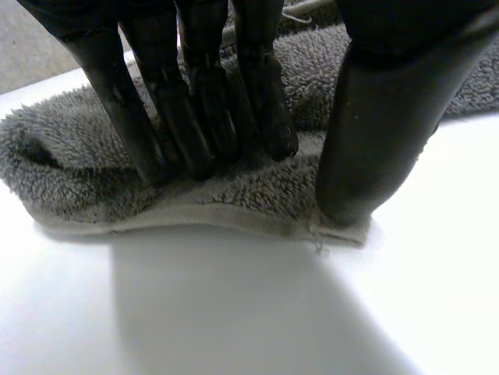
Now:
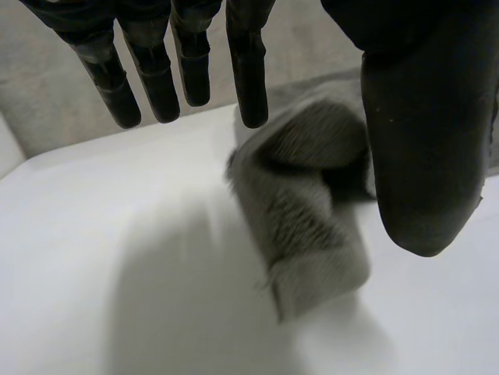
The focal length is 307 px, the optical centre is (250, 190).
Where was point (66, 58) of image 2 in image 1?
out of view
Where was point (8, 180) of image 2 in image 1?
out of view
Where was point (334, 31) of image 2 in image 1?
out of view
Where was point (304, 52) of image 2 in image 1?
out of view
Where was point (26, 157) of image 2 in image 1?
out of view
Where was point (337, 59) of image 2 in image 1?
out of view
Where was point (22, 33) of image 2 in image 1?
out of view
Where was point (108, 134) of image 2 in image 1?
[15, 89]
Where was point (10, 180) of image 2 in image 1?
out of view
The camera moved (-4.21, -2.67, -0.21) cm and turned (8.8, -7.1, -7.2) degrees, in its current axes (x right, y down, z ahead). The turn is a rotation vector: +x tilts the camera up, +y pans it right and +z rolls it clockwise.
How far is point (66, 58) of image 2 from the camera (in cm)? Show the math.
Match in image 1: out of view, so can't triangulate
Depth ≈ 54.6 cm
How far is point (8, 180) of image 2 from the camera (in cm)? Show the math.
Match in image 1: out of view, so can't triangulate
Depth ≈ 47.5 cm
